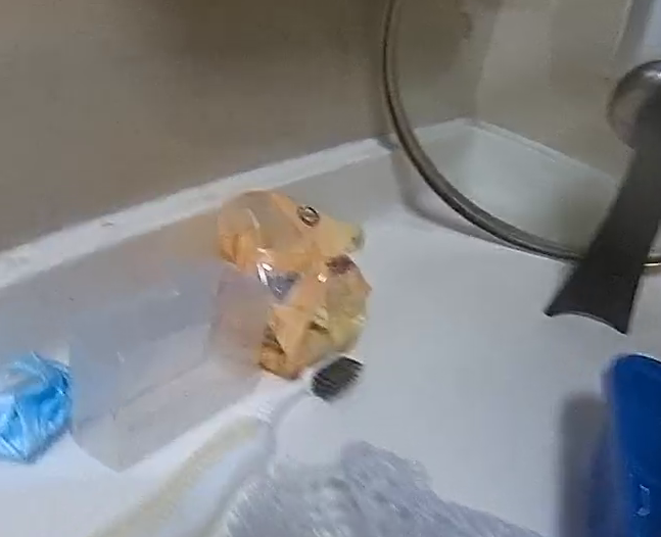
Which is nearer in depth, the white toothbrush at (189,493) or the surface at (514,475)? If it isn't there, say N/A. Answer: The white toothbrush at (189,493), by the look of it.
I'd like the distance from the camera to the crinkled orange snack wrapper. Round it. If it isn't there, say N/A. Answer: Around 33 cm.
